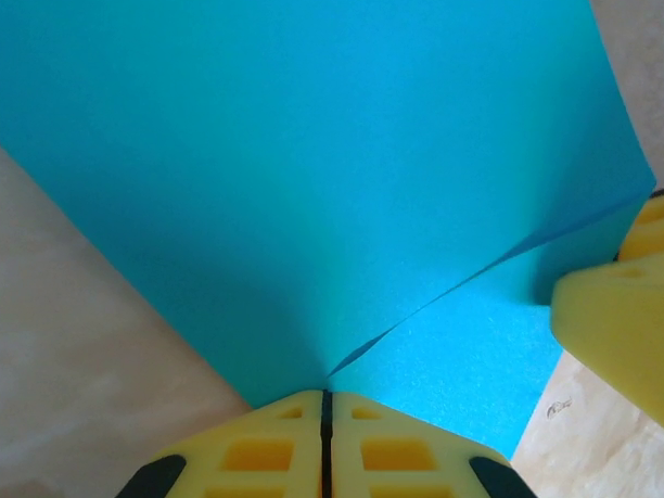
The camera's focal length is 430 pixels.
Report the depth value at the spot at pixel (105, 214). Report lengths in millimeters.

63

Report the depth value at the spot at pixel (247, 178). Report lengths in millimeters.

73

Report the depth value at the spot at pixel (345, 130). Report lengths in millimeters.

80

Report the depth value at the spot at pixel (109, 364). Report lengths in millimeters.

68

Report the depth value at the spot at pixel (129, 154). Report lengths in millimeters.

63

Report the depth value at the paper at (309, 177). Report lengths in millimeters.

79

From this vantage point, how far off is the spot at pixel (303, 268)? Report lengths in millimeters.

83

